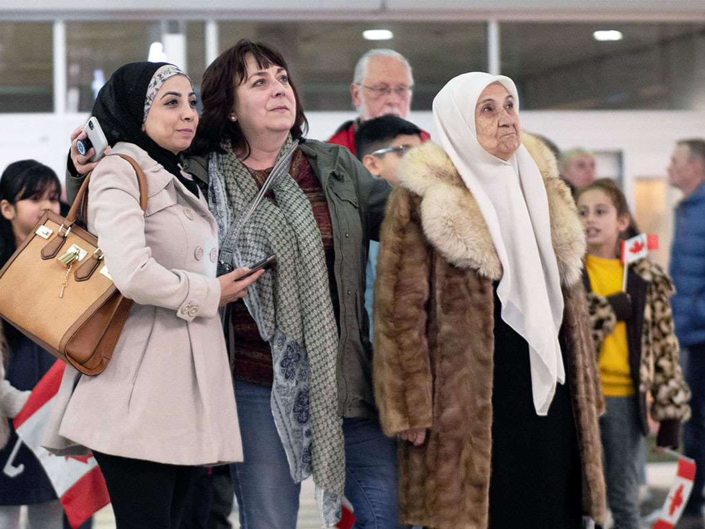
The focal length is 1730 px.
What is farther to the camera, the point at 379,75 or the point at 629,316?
the point at 379,75

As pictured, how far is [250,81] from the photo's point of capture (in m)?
5.51

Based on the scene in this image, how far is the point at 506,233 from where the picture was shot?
5.57m

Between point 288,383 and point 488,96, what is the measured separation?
1.17 meters

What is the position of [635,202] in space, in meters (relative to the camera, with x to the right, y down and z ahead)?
(2.25, -0.49, 13.77)

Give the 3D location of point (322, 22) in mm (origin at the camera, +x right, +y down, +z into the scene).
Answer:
(-230, -1870, 13406)

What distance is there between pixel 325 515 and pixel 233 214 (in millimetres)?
951

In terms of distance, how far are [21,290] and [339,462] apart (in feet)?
4.05

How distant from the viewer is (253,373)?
206 inches

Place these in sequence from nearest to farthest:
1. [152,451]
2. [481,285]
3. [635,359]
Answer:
[152,451] < [481,285] < [635,359]

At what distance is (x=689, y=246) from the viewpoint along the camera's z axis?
33.8ft

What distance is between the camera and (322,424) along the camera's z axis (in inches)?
204

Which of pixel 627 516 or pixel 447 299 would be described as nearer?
pixel 447 299

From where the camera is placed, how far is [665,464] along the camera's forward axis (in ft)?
39.6

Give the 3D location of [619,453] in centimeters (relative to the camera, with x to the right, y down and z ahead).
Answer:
(119, 84, 774)

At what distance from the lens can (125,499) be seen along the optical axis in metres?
4.47

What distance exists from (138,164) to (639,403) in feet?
12.1

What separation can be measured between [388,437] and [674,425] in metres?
2.59

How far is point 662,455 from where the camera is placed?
12.5 m

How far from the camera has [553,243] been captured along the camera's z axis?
18.8ft

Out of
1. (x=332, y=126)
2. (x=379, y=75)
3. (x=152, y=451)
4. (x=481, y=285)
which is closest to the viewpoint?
(x=152, y=451)

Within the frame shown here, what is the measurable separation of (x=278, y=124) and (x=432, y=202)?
54 centimetres
